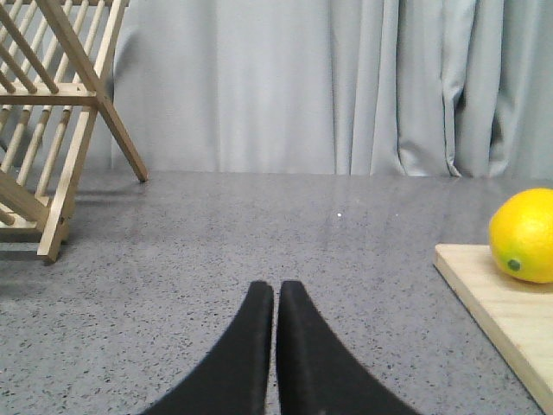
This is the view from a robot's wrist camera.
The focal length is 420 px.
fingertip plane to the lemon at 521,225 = 0.187 meters
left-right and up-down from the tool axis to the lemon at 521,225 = 0.183 meters to the right, then 0.063 meters down
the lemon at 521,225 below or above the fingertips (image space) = above
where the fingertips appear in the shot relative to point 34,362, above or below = above
